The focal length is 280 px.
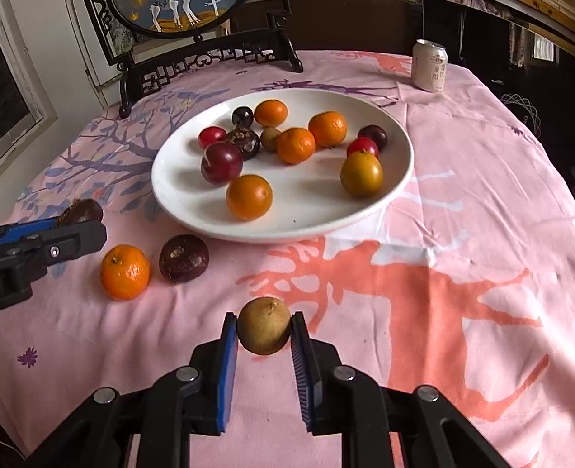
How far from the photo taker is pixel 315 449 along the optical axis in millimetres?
120

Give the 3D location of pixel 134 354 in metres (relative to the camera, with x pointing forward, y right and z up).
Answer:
(0.163, -0.108, -0.085)

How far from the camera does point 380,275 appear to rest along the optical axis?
18.9cm

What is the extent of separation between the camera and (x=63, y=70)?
0.860 meters

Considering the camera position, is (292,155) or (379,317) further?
(292,155)

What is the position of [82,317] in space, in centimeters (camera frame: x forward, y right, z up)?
(18.4, -17.6, -7.0)

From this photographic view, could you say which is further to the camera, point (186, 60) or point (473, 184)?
point (186, 60)

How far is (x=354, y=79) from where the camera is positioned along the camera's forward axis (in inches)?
17.12

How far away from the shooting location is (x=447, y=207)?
222 millimetres

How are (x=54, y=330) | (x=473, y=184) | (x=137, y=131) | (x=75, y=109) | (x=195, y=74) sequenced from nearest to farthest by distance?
1. (x=54, y=330)
2. (x=473, y=184)
3. (x=137, y=131)
4. (x=195, y=74)
5. (x=75, y=109)

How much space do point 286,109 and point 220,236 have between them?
200 mm

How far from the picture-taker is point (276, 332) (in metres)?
0.107

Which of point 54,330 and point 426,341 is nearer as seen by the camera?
point 426,341

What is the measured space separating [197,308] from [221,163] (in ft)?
0.411

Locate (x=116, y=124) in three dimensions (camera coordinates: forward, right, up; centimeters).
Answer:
(45.8, -34.1, 23.0)

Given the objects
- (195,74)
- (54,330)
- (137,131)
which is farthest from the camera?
(195,74)

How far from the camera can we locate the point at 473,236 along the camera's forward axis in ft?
0.657

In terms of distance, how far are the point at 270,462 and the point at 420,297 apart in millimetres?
141

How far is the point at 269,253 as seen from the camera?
210 millimetres

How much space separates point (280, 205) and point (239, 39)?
0.465 m

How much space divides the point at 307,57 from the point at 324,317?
1.989 ft

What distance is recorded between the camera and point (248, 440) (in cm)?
12.6

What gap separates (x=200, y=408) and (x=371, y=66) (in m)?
0.617
